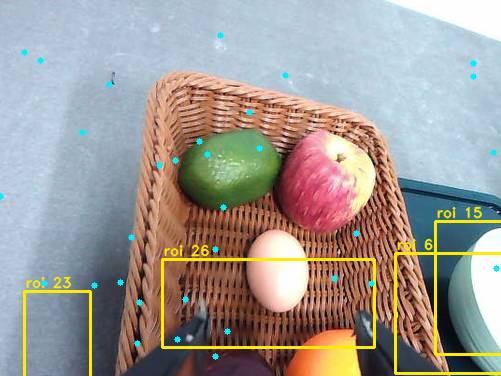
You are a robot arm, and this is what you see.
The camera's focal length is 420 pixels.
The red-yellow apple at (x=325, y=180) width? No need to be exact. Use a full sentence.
From the image, the width of the red-yellow apple at (x=325, y=180) is estimated at 68 mm.
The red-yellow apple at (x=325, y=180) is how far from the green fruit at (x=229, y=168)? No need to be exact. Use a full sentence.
The green fruit at (x=229, y=168) and the red-yellow apple at (x=325, y=180) sit about 68 mm from each other.
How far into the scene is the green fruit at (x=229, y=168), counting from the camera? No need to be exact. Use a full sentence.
Along the camera's viewing axis, the green fruit at (x=229, y=168) is 291 mm out.
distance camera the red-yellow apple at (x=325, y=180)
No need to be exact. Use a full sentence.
Looking through the camera, the red-yellow apple at (x=325, y=180) is about 299 mm away.
